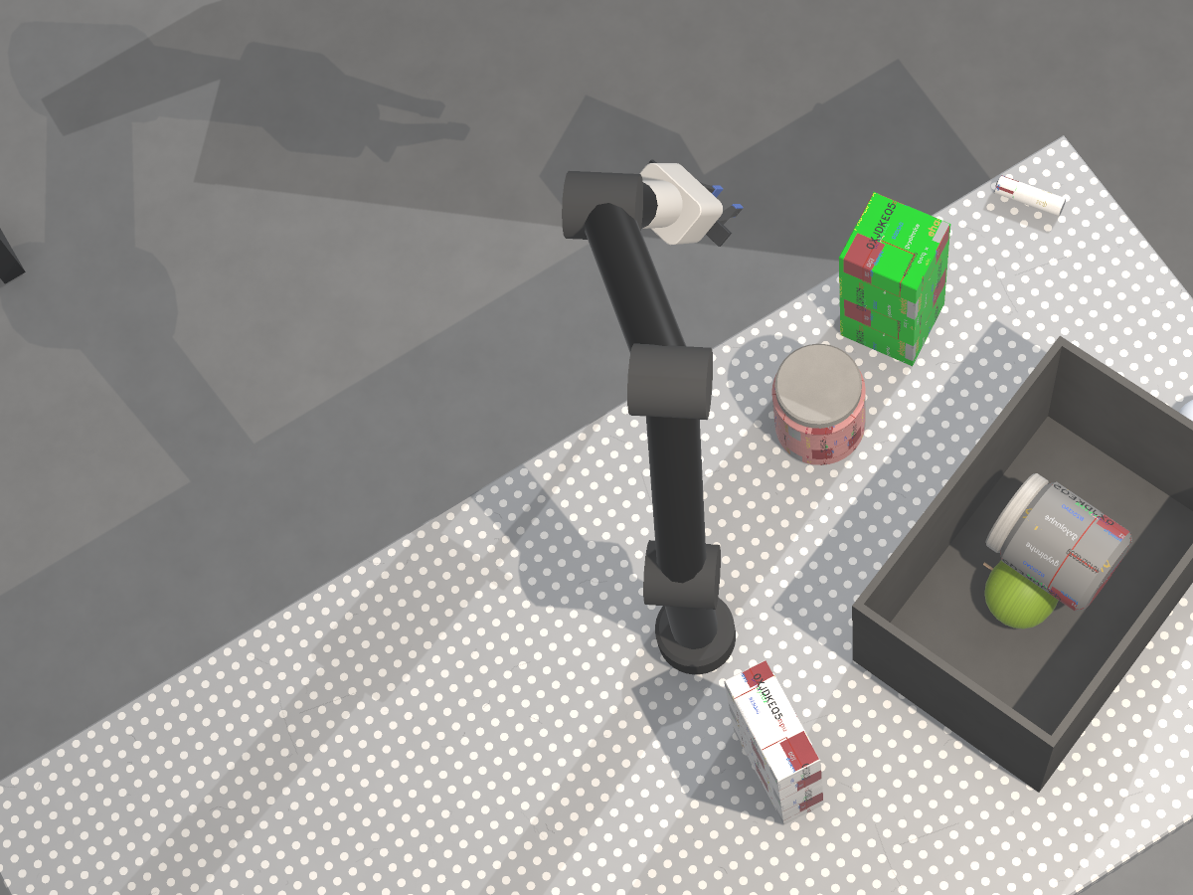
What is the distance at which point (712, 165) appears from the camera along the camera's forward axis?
3.16 meters

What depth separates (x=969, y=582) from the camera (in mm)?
2181

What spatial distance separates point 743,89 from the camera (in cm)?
319.5

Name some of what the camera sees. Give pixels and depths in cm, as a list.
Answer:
- box (893,277): 210.5 cm

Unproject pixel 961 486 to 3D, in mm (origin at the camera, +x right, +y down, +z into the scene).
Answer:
(312, 34, 2071)

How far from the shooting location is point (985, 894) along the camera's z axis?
2086 millimetres

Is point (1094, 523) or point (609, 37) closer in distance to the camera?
point (1094, 523)

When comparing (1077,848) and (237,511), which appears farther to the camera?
(237,511)

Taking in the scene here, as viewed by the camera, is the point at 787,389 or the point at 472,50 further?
the point at 472,50

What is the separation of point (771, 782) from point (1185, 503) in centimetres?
47.4

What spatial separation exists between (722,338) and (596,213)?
1.17 metres

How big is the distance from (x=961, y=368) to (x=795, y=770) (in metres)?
0.48

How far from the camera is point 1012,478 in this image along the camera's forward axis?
7.254ft

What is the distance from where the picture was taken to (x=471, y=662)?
220.6 centimetres

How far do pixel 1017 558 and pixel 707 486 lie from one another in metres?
0.32

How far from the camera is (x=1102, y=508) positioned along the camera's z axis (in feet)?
7.19

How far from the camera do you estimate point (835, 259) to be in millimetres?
3096

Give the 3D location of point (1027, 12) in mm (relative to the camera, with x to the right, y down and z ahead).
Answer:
(568, -573, 3191)
